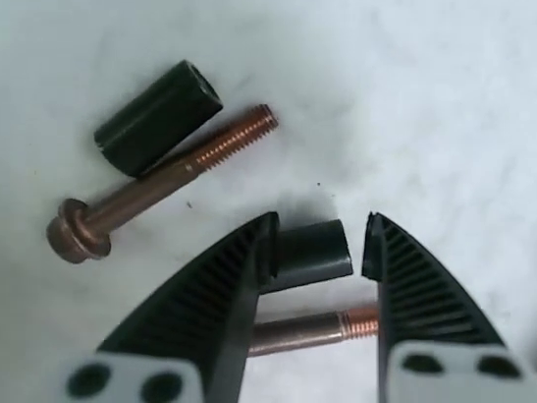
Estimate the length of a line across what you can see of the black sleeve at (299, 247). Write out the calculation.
Real size ≈ 1.7 cm
Opposite edges: (295, 227), (307, 284)
Size in the image = √((307 − 295)² + (284 − 227)²) = 58 px
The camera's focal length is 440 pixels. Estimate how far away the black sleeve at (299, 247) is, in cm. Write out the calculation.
Depth = focal length × real size ÷ size in the image = 440 × 1.7 ÷ 58 = 12.9 cm
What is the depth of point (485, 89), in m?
0.139
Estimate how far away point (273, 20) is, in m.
0.136
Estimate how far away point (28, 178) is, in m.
0.139
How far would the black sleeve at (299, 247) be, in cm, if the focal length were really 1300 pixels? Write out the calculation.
Depth = focal length × real size ÷ size in the image = 1300 × 1.7 ÷ 58 = 38.1 cm
